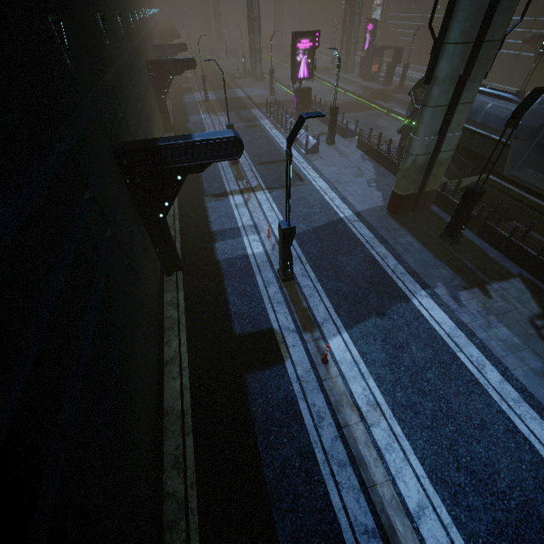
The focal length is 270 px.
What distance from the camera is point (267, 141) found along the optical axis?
21281 millimetres

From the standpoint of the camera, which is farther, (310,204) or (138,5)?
(138,5)

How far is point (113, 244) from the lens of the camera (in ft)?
20.0

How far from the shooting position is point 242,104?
29516mm

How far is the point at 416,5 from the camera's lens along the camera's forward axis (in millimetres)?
41688

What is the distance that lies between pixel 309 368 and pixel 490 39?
40.4 ft

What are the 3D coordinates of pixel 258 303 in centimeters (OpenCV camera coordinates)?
(-47, 112, 979)

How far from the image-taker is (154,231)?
9352 mm

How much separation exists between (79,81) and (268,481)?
1058 centimetres

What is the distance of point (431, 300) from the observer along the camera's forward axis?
9672mm

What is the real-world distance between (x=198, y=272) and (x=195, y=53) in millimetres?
72572

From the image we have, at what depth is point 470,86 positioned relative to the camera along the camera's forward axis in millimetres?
10016

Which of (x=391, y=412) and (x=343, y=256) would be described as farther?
(x=343, y=256)

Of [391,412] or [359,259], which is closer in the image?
[391,412]

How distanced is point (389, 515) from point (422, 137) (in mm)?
12248

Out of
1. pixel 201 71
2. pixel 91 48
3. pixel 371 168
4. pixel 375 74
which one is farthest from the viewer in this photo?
pixel 201 71

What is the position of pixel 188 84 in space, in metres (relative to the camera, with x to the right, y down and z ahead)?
(-11.60, -25.97, 37.69)

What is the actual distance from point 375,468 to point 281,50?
7519 cm

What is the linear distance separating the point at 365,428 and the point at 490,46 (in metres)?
12.9

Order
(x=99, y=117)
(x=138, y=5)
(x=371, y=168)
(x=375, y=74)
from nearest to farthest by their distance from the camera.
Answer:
1. (x=99, y=117)
2. (x=371, y=168)
3. (x=138, y=5)
4. (x=375, y=74)

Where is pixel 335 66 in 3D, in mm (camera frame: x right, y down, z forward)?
(10477, -33961, 45000)

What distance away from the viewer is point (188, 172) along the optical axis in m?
8.52

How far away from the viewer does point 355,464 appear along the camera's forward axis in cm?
633
